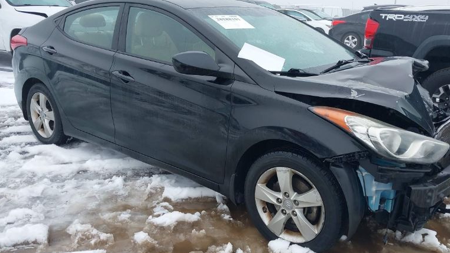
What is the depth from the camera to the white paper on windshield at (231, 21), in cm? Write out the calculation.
Edge pixels: (208, 15), (254, 28)
Real span parallel to the image plane ≈ 36.9 cm
Apparent span = √((254 - 208)² + (28 - 15)²) = 48 px
Focal length ≈ 380 px
Depth = focal length · real span / apparent span = 380 · 36.9 / 48 = 292.1 cm
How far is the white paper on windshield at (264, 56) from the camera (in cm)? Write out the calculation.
Edge pixels: (240, 49), (283, 67)
Real span parallel to the image plane ≈ 31.9 cm
Apparent span = √((283 - 240)² + (67 - 49)²) = 47 px
Depth = focal length · real span / apparent span = 380 · 31.9 / 47 = 257.9 cm
